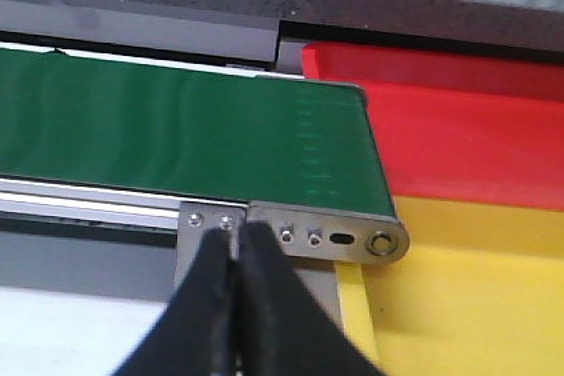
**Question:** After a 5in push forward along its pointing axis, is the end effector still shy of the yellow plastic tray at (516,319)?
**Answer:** Yes

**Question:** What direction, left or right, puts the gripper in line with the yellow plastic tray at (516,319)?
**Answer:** Right

